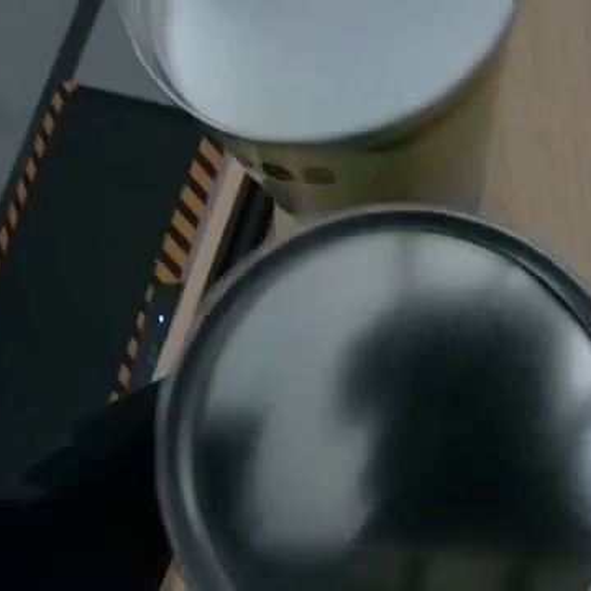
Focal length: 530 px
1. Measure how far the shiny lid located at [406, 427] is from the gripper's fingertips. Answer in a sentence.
Distance from the claw tips to the shiny lid located at [406, 427] is estimated at 4.0 centimeters.
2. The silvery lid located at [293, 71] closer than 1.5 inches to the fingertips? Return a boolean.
false
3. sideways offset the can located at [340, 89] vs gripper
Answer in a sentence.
For the fingers to line up with the can located at [340, 89], the hand should shift 1.5 centimeters left.
